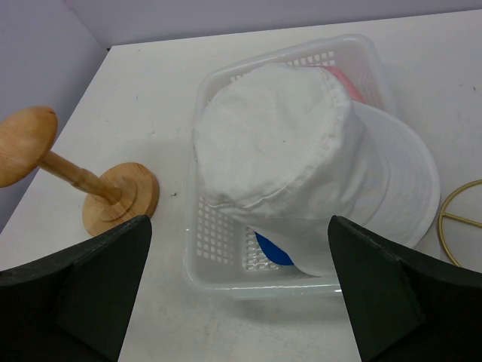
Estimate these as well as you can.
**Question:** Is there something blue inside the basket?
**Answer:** Yes, there is.

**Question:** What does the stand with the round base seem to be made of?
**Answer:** It seems to be made of wood.

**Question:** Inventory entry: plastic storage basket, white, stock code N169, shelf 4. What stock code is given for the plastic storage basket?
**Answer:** N169

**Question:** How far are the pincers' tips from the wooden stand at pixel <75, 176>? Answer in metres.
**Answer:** I'd put it at 0.387 meters.

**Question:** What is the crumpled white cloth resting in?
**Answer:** A white plastic basket

